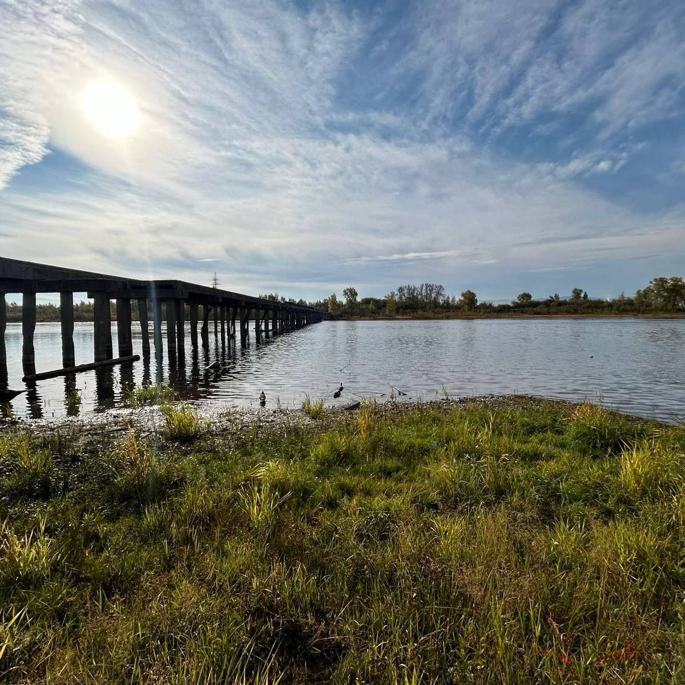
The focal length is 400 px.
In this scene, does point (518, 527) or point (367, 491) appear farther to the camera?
point (367, 491)

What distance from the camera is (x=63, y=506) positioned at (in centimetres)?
498

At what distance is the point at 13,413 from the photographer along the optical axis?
37.6ft

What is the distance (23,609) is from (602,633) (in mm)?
4209

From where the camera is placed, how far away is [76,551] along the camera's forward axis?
153 inches

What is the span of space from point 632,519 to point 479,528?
72.5 inches

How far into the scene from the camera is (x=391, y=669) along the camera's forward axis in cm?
241

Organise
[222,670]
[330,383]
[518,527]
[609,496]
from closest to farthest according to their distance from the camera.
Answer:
1. [222,670]
2. [518,527]
3. [609,496]
4. [330,383]

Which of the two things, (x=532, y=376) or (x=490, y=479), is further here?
(x=532, y=376)

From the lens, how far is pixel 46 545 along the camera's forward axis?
367 cm

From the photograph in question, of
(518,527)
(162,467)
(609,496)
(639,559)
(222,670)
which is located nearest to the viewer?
(222,670)

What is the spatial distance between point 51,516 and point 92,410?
8.36 meters

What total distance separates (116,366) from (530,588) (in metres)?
23.3

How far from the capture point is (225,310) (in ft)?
137

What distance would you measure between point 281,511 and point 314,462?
6.42ft

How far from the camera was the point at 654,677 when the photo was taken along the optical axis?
7.68 feet

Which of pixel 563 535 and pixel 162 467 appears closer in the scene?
pixel 563 535

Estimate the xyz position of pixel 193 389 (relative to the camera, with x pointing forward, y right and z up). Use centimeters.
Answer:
(1642, -620, -196)

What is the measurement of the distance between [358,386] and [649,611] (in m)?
14.2

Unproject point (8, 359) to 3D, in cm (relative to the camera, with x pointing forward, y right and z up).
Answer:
(2545, -2148, -108)

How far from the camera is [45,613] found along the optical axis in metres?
3.01

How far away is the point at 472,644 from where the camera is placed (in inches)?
105

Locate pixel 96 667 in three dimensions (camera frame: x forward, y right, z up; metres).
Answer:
(2.45, -1.52, -2.01)
